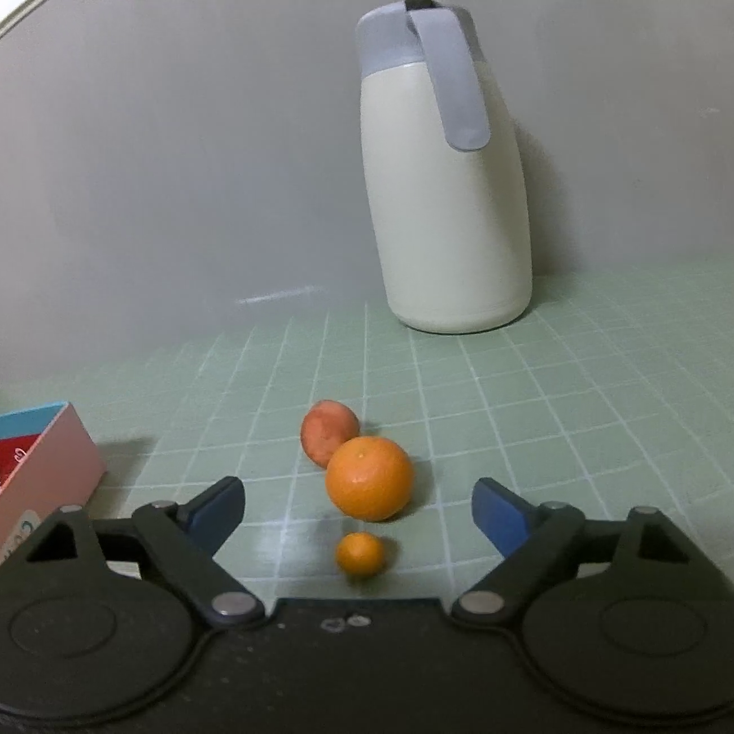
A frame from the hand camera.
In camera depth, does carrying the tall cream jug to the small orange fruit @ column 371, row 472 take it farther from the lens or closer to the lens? closer
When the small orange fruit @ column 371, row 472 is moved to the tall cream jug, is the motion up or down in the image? up
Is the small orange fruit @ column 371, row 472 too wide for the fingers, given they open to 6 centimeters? no
